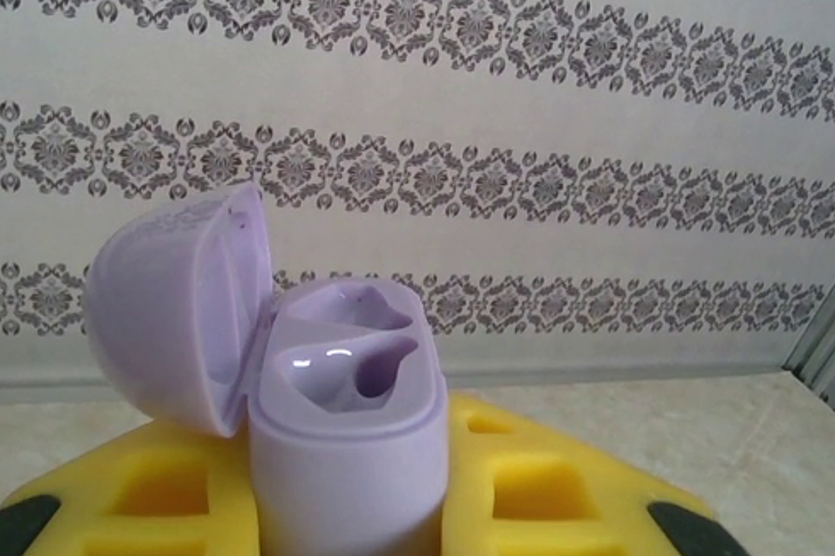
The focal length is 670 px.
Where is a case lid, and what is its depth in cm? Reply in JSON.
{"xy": [179, 284], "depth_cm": 6.3}
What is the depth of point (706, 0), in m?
0.563
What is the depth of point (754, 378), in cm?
77.3
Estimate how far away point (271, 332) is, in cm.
7.8
